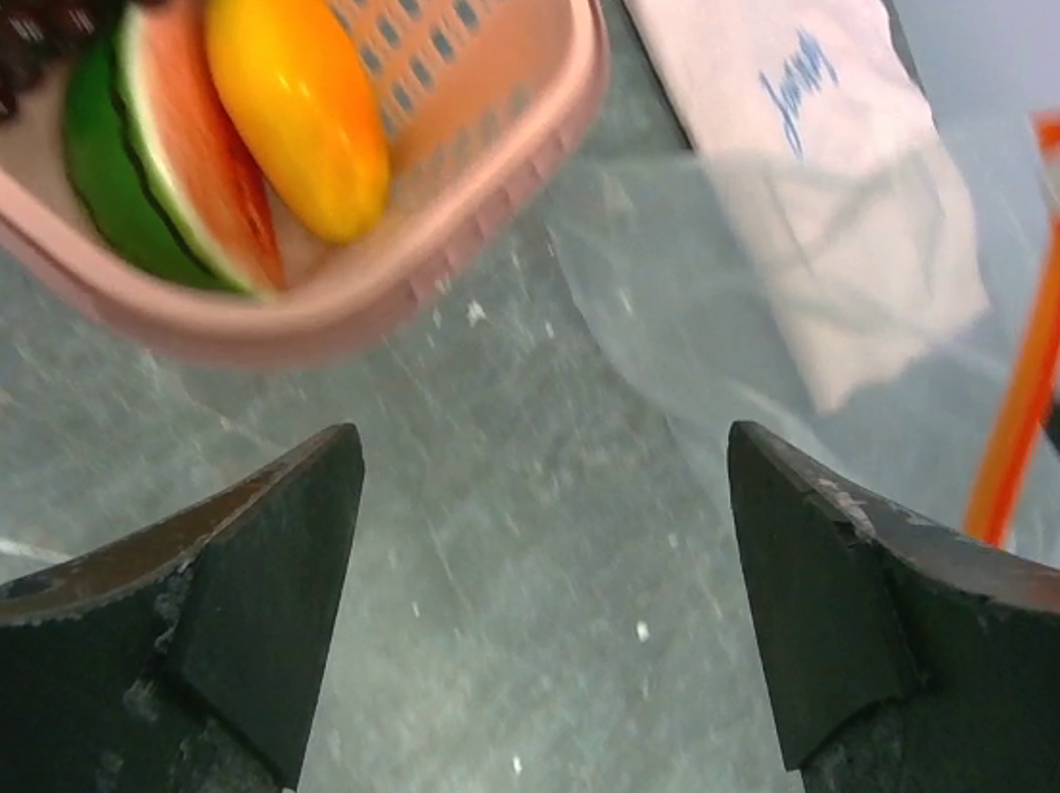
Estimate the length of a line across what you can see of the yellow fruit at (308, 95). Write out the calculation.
Physical span ≈ 6.2 cm
Edge pixels: (237, 131), (363, 69)
Span in pixels = √((363 - 237)² + (131 - 69)²) = 140 px
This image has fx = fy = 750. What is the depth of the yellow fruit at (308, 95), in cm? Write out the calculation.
Depth = focal length × physical span / span in pixels = 750 × 6.2 / 140 = 33.2 cm
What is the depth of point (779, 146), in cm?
50.1
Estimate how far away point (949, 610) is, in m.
0.07
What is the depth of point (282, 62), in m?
0.31
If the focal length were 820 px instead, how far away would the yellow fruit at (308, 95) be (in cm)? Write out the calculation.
Depth = focal length × physical span / span in pixels = 820 × 6.2 / 140 = 36.3 cm
